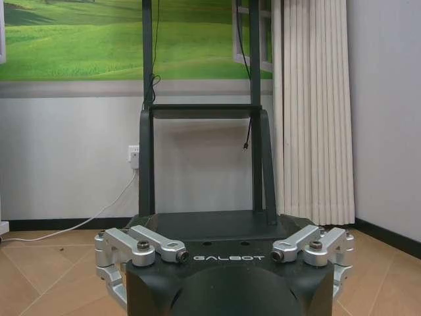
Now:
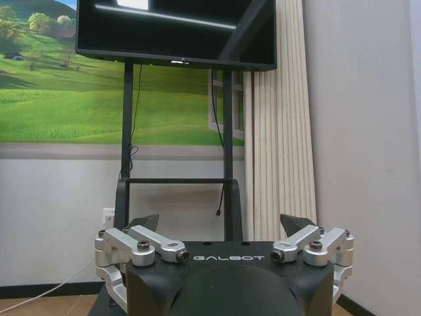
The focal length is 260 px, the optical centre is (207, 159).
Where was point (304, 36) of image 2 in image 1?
out of view
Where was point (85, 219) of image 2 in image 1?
[110, 157]
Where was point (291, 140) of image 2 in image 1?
[326, 68]
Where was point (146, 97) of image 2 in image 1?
[166, 29]
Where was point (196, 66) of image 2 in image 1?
out of view
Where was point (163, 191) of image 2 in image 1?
[187, 128]
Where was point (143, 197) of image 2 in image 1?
[167, 133]
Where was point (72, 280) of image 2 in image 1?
[102, 216]
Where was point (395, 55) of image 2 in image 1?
out of view
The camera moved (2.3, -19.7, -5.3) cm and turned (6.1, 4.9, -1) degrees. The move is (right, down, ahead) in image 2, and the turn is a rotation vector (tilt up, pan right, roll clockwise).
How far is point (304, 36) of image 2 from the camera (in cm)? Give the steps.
Match in image 1: out of view, so can't triangulate
Estimated depth ≈ 151.2 cm
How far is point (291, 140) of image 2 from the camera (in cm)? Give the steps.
Match in image 1: (326, 68)
Lens distortion: small
Corrected for the turn = (326, 68) rotated by (-6.1, -4.9, 1) degrees = (298, 102)
Disparity in y = 102 - 140 = -38 px
Pixels from centre = 102 - 159 = -57 px
Depth = (focal length * move down - pixels from centre * move ahead) / disparity = (260 * (-19.7) - (-57) * (-5.3)) / (-38) = (-5122 - 302.1) / (-38) = -5424.1 / (-38) = 142.7 cm
